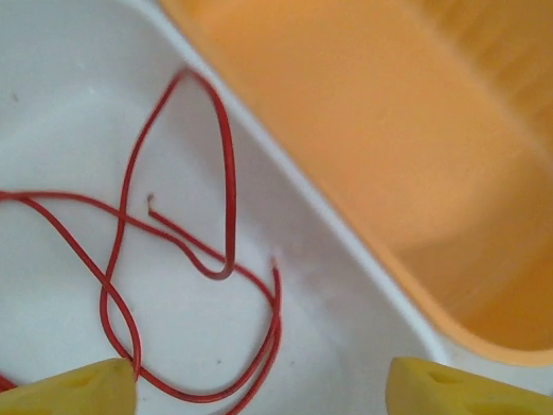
how far the white bin located at (19,98) from point (251,5)
Round it. Don't use digits.
Thirteen centimetres
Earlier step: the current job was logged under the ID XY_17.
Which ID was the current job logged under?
The current job was logged under the ID XY_17.
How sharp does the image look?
Slightly soft and blurry
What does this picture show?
Red wire lies loosely looped in a white container beside an empty orange container, with two yellow gripper tips at the bottom edge.
